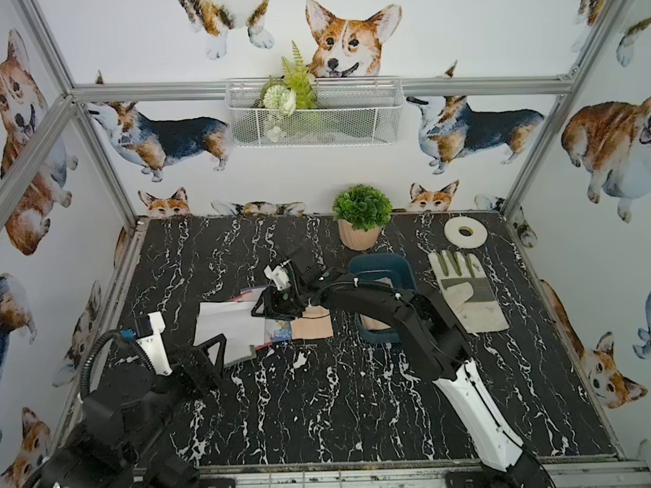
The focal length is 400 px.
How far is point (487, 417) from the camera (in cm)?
64.0
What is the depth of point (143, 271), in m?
1.113
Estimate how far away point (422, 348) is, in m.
0.600
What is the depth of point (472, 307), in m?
1.023
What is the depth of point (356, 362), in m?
0.931
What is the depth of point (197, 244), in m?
1.178
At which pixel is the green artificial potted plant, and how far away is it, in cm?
(367, 208), 101.6 cm
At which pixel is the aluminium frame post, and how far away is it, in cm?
(118, 193), 115.4 cm
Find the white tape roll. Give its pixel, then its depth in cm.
(451, 232), 119.4 cm
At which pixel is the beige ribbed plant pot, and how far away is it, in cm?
(356, 240), 110.3 cm
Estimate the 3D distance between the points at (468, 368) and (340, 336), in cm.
37.8
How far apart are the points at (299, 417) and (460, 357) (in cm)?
38.5
